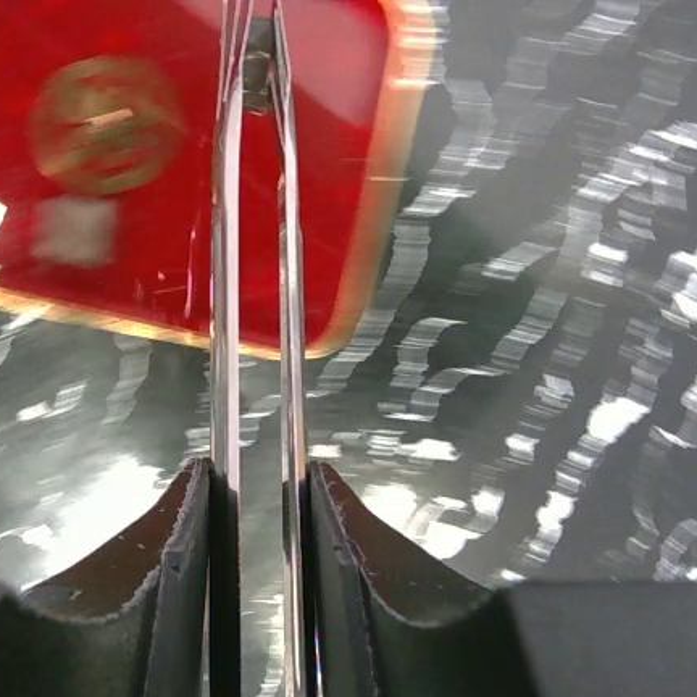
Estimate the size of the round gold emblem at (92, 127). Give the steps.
Real size ≈ 6.4 cm
Edge pixels: (31, 143), (178, 107)
Apparent size = sqrt((178 - 31)^2 + (143 - 107)^2) = 151 px
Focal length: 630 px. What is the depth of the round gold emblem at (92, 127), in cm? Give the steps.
Distance = focal length * real size / apparent size = 630 * 6.4 / 151 = 26.7 cm
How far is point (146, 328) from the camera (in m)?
0.280
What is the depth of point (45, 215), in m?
0.270
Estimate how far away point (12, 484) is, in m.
0.287
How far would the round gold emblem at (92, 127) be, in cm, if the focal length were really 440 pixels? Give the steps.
Distance = focal length * real size / apparent size = 440 * 6.4 / 151 = 18.6 cm
